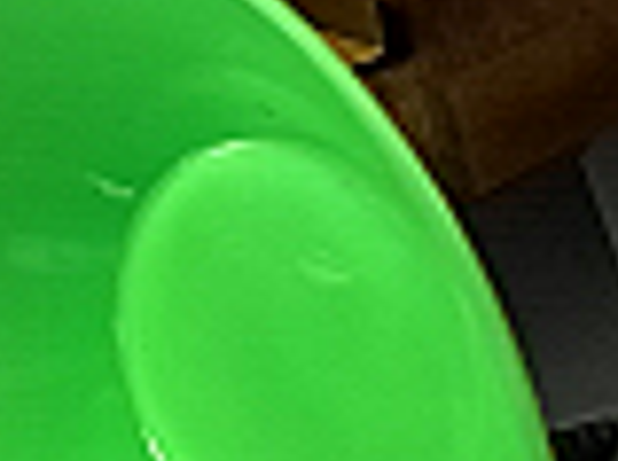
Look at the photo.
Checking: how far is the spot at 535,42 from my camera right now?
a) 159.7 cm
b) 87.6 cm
b) 87.6 cm
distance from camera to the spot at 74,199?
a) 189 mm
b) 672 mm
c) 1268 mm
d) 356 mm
a) 189 mm
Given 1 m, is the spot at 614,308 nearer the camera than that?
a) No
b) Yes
b) Yes
